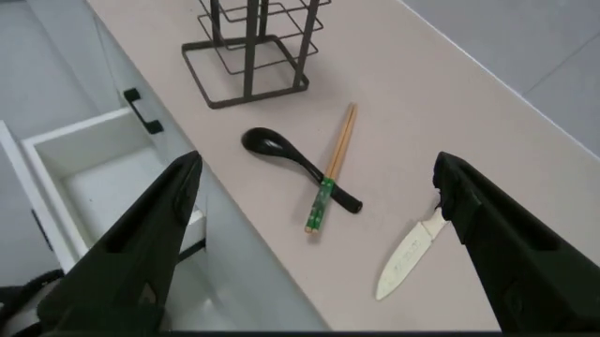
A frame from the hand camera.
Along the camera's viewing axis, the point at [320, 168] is 38.6 centimeters out.
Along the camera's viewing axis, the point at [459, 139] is 49.8 centimeters out.
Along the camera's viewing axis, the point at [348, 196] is 36.3 centimeters out.
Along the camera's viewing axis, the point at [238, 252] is 46.3 centimeters out.
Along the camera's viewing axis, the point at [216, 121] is 38.3 centimeters out.
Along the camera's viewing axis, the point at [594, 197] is 51.5 centimeters out.
